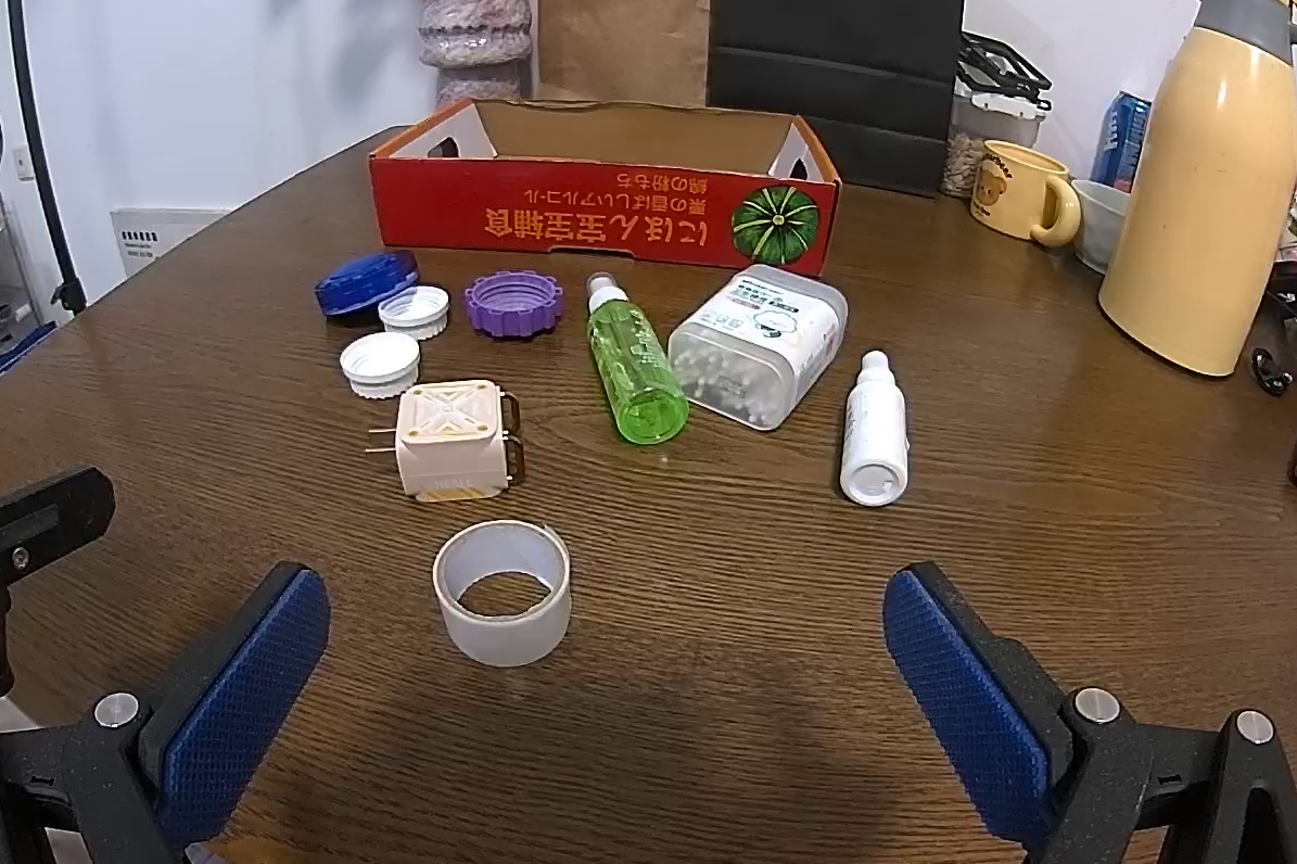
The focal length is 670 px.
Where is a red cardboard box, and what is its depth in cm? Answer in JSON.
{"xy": [699, 185], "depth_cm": 41.7}
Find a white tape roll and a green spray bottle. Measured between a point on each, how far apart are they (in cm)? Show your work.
White tape roll: pixel (494, 547), depth ≈ 22.5 cm
Green spray bottle: pixel (645, 395), depth ≈ 28.2 cm
Gap in the image plane ≈ 7.5 cm
Depth gap = 28.2 - 22.5 = 5.7 cm
Straight-line distance = sqrt(gap in the image plane^2 + depth gap^2) = sqrt(7.5^2 + 5.7^2) = 9.4 cm
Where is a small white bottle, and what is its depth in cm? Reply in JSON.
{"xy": [874, 455], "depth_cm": 25.2}
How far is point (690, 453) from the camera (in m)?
0.292
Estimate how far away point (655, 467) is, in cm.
28.4
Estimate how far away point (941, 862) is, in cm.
13.6
